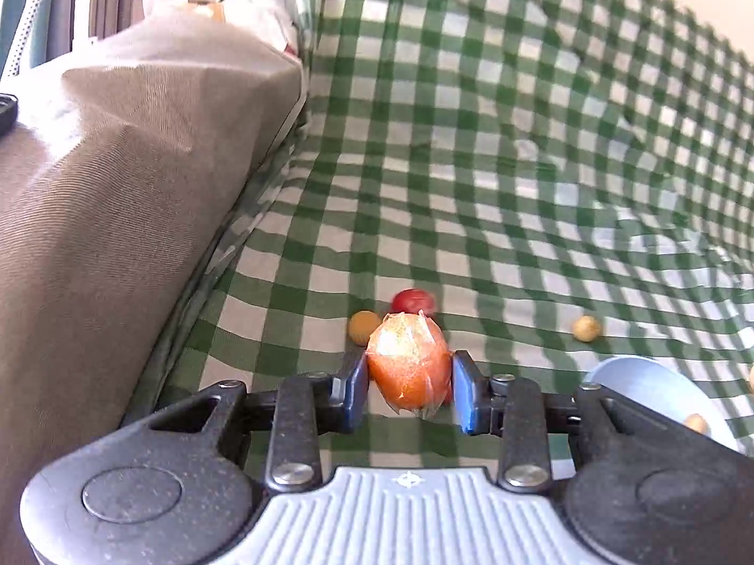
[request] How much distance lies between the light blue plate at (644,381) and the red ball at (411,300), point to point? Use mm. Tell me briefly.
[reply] About 236 mm.
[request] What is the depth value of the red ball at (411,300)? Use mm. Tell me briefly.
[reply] About 312 mm.
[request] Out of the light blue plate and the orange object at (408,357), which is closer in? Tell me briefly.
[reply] The orange object, it seems.
